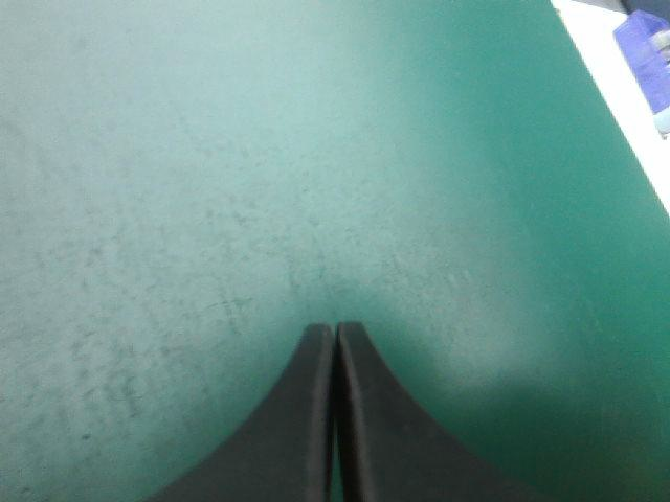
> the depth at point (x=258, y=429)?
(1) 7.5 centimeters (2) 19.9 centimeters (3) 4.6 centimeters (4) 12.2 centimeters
(1) 7.5 centimeters
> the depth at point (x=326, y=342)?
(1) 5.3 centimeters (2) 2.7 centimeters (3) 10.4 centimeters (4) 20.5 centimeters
(3) 10.4 centimeters
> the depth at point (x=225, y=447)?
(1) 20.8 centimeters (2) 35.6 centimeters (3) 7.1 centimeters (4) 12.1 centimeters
(3) 7.1 centimeters
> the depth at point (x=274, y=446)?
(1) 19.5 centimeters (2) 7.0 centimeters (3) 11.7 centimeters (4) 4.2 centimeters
(2) 7.0 centimeters
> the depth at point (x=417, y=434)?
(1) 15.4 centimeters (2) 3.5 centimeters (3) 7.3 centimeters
(3) 7.3 centimeters
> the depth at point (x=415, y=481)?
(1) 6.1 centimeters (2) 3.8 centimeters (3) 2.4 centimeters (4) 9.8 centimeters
(1) 6.1 centimeters
